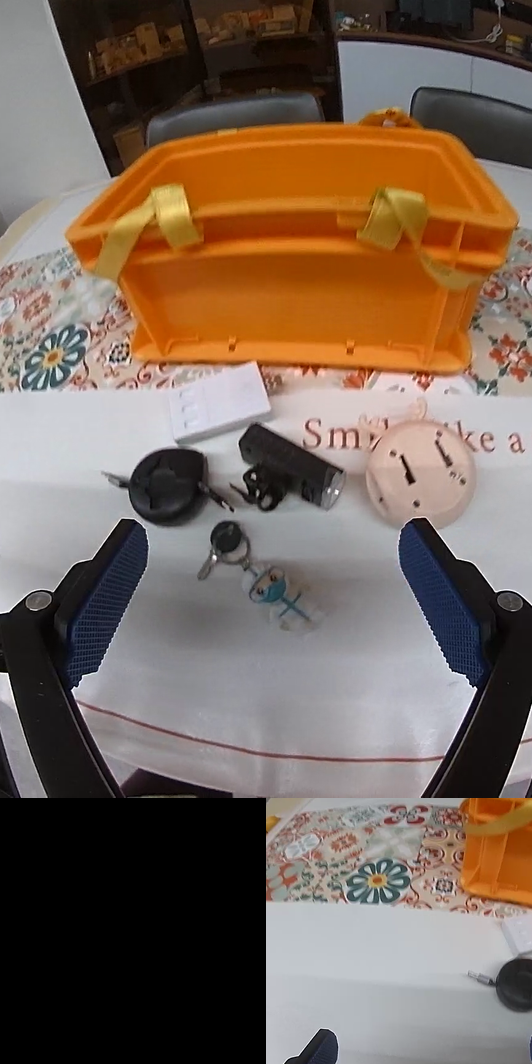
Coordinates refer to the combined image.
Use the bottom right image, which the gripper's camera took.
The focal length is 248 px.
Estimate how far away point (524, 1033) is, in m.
0.227
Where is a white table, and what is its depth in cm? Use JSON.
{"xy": [316, 995], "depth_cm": 24.4}
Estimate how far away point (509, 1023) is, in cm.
23.2
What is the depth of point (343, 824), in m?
0.411
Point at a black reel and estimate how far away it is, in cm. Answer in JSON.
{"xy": [521, 985], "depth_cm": 22.6}
